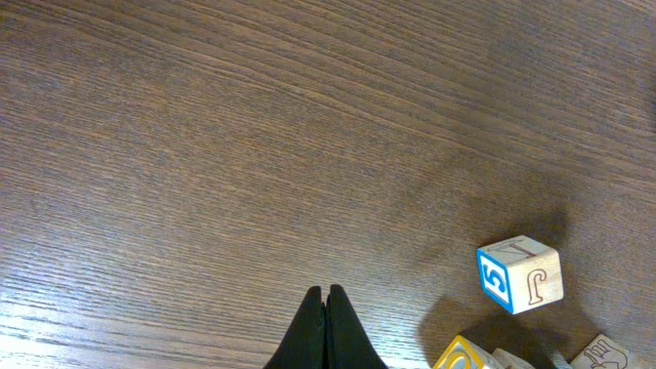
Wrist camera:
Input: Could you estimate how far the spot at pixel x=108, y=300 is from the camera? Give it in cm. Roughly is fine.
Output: roughly 18 centimeters
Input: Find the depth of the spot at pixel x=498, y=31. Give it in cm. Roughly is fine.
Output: roughly 19 centimeters
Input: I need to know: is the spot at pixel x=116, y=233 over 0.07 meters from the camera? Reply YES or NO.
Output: YES
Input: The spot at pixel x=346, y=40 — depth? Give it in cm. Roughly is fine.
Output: roughly 18 centimeters
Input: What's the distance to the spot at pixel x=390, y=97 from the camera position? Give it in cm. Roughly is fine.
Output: roughly 18 centimeters
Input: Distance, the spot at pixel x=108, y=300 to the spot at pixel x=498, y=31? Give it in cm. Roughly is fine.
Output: roughly 26 centimeters
